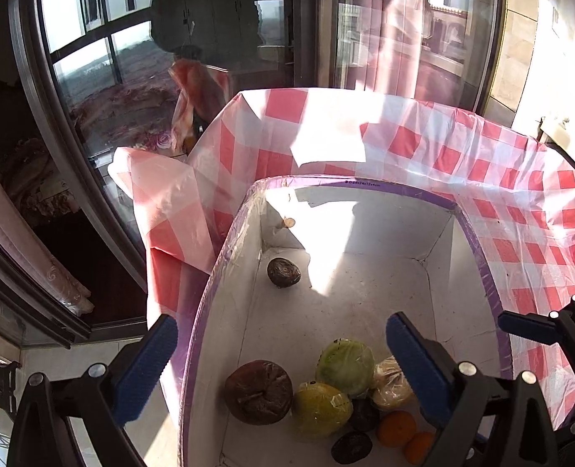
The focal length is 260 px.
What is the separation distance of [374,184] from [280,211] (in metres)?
0.12

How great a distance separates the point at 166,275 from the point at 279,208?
17.3 cm

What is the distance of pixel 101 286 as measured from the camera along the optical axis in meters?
1.09

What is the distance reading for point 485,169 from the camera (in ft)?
1.46

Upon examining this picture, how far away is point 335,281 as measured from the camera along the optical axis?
325 millimetres

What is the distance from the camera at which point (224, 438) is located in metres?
0.20

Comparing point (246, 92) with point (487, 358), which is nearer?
point (487, 358)

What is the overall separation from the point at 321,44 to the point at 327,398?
18.90 inches

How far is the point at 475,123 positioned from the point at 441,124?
90 millimetres

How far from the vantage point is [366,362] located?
221 mm

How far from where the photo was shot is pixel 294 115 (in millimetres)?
379

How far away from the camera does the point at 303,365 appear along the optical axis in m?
0.26

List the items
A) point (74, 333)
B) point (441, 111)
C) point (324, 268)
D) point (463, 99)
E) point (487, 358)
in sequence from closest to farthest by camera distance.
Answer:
point (487, 358)
point (324, 268)
point (441, 111)
point (463, 99)
point (74, 333)

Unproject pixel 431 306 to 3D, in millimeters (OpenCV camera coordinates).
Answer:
(194, 95, 294)

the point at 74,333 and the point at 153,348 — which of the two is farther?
the point at 74,333

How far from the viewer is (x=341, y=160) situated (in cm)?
42.7

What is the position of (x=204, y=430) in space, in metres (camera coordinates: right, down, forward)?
(-0.069, 0.163, 0.158)

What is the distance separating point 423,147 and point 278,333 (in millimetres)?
416

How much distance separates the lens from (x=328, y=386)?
0.681 feet

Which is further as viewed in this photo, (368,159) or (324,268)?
(368,159)

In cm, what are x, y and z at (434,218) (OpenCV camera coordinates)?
(18.3, -2.0, 28.1)

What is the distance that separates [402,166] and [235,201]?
1.062 ft

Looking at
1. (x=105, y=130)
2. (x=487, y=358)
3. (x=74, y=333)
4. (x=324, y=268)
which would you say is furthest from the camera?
(x=105, y=130)
